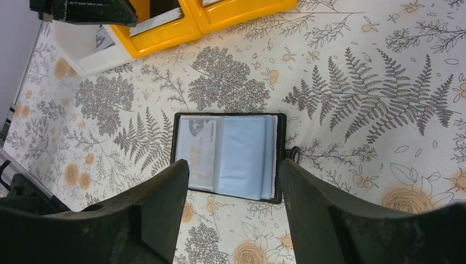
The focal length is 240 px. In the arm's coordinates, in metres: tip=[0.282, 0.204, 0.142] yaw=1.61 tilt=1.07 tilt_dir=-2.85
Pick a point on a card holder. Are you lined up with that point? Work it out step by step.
Card holder: pixel (228, 181)
Going straight down, the gripper lands at: (285, 165)
Gap right in the picture ≈ -0.067 m
Gap up in the picture ≈ -0.018 m
Picture right, in the arm's axes = (cos(yaw), sin(yaw)) = (cos(1.61), sin(1.61)) = (-0.039, 0.999)
Picture up, in the arm's axes = (-sin(yaw), cos(yaw)) = (-0.999, -0.039)
Move = gap right · picture right + gap up · picture up = -0.067 · (-0.039, 0.999) + (-0.018) · (-0.999, -0.039) = (0.021, -0.066) m
Goal = tip + move = (0.282, 0.204) + (0.021, -0.066) = (0.303, 0.138) m
Length of the move = √(0.021² + (-0.066)²) = 0.069 m
Lined up (within 0.02 m)? 0.069 ≥ 0.02, so no
